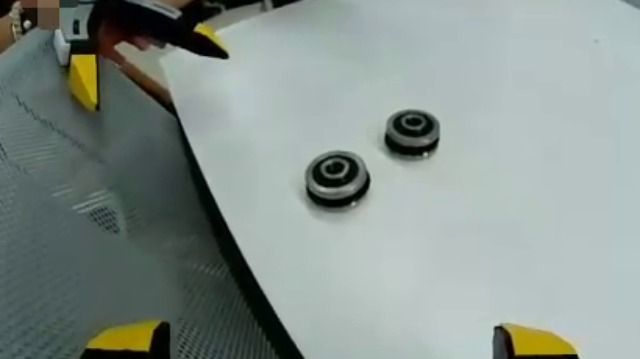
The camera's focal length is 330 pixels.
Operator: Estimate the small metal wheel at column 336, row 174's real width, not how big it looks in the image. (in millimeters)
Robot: Around 42 millimeters, I'd say.
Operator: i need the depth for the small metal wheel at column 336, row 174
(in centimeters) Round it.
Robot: Close to 22 centimeters.
